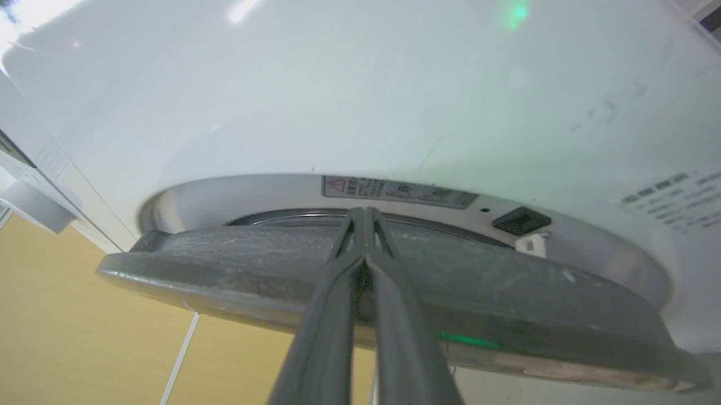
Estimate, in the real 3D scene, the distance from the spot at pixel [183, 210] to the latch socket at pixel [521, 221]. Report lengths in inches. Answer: Approximately 8.6 inches.
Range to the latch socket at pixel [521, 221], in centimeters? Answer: Approximately 15.3 centimeters.
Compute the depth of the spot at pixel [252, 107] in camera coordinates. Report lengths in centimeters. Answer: Approximately 9.2 centimeters.
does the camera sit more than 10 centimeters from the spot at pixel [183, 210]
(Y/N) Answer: Y.
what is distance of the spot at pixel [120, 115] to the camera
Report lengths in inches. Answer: Approximately 4.2 inches.
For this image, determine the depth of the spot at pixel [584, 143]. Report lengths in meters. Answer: Approximately 0.085 meters.
